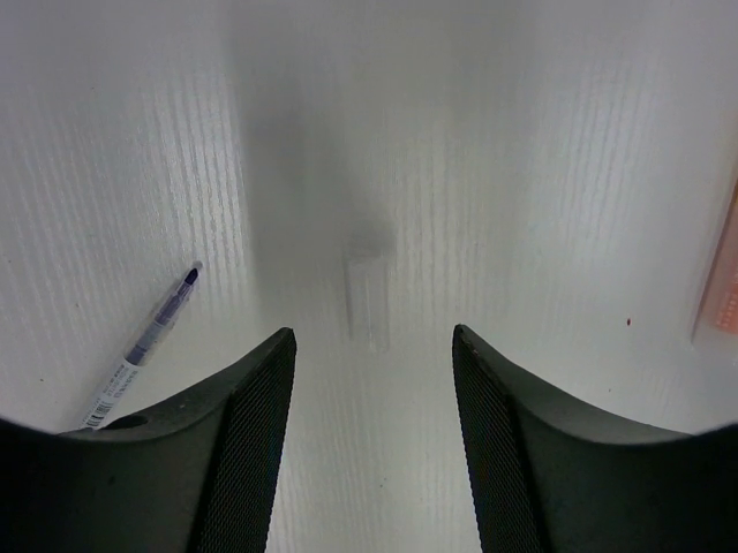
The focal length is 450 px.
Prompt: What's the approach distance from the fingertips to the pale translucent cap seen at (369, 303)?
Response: 3.2 cm.

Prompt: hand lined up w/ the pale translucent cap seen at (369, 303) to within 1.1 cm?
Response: No.

